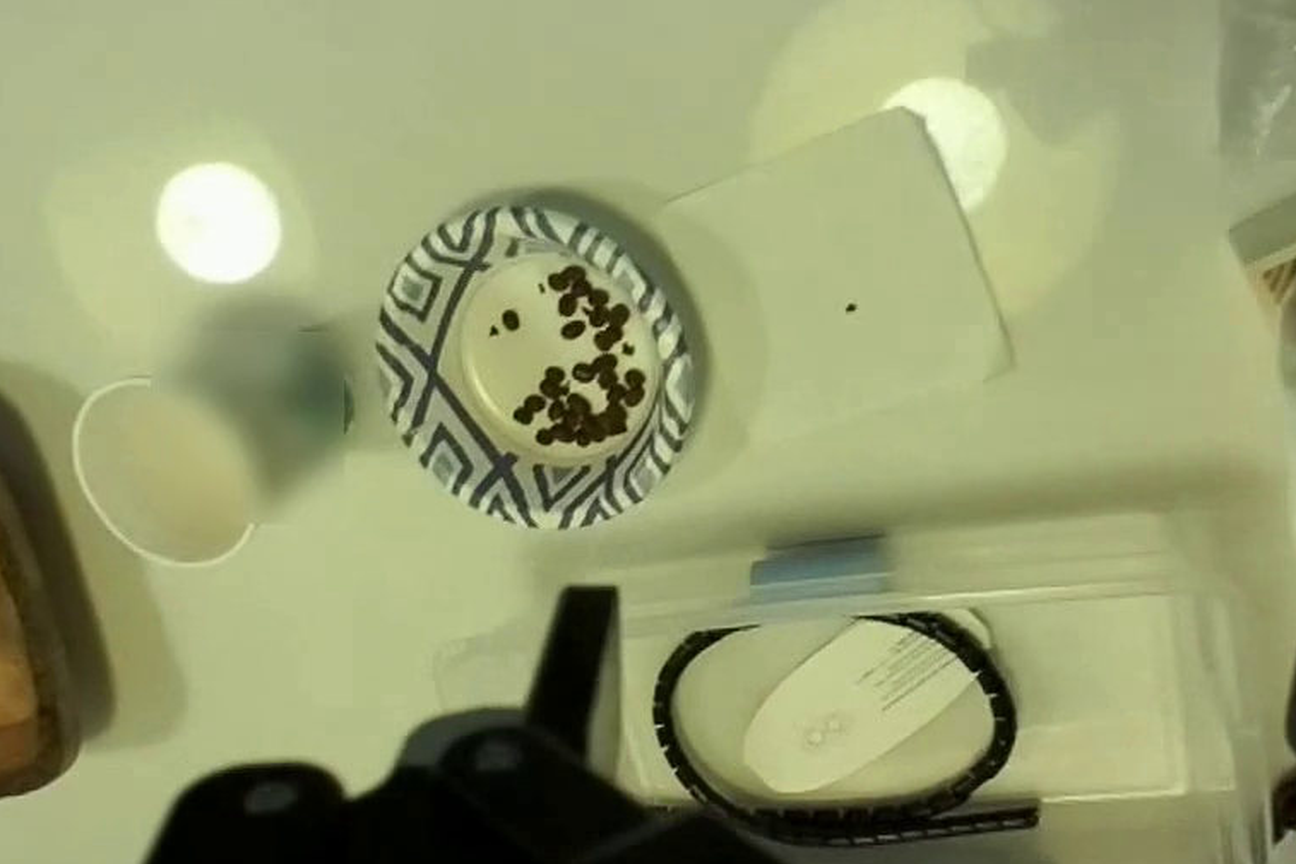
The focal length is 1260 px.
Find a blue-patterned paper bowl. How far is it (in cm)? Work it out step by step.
Pixel: (538, 363)
Edges: (413, 251), (654, 484)
Size in the image = √((654 − 413)² + (484 − 251)²) = 335 px
Physical size ≈ 14.8 cm
Depth = focal length × physical size ÷ size in the image = 1260 × 14.8 ÷ 335 = 55.7 cm
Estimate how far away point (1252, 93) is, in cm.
47.3
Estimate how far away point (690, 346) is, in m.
0.58
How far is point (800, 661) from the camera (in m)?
0.63
